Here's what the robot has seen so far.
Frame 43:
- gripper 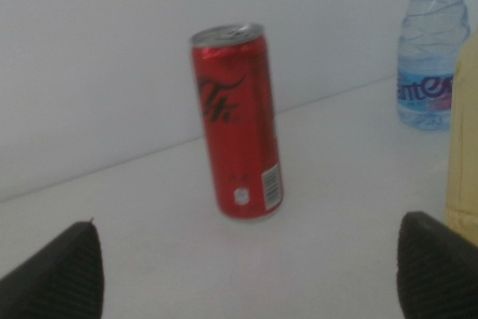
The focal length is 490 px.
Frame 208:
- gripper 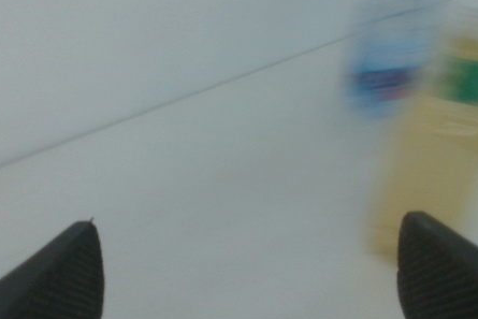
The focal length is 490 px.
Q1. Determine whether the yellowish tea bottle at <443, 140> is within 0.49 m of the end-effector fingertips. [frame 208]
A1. yes

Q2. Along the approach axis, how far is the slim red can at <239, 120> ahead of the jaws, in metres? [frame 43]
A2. 0.217 m

